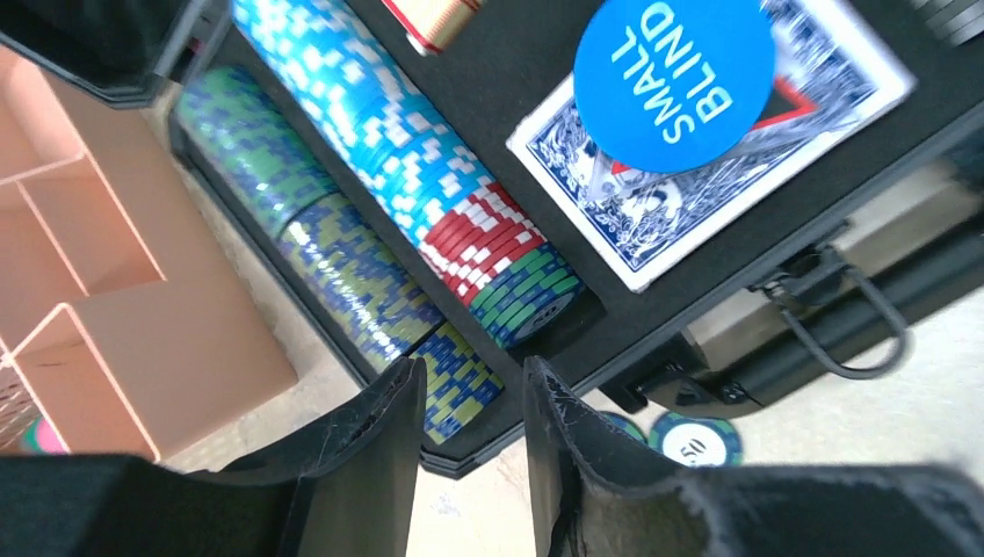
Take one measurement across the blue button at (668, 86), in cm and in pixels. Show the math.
Actual size: about 4.9 cm
Endpoints: (574, 86), (772, 86)
Apparent size = 772 - 574 = 198 px
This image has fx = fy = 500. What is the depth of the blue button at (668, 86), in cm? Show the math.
Distance = focal length * actual size / apparent size = 500 * 4.9 / 198 = 12.4 cm
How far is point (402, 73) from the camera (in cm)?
17.6
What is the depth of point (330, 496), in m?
0.064
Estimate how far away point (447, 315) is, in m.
0.193
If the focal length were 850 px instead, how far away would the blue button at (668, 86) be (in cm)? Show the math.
Distance = focal length * actual size / apparent size = 850 * 4.9 / 198 = 21.0 cm
